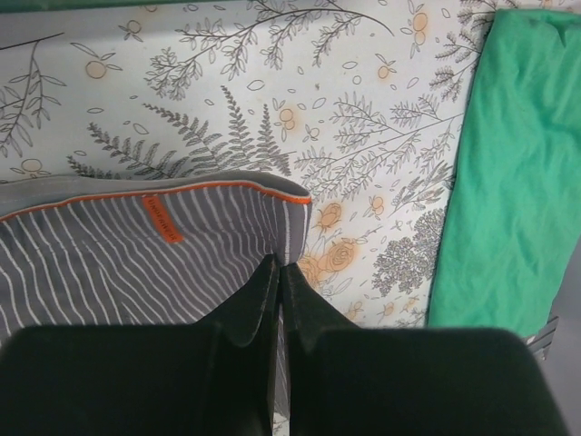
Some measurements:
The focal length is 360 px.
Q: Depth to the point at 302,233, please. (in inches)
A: 5.8 inches
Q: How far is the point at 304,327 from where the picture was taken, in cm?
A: 7.7 centimeters
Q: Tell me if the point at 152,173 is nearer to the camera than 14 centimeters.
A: nope
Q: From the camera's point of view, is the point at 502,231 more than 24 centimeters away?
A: yep
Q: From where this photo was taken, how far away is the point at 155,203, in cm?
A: 17.7 centimeters
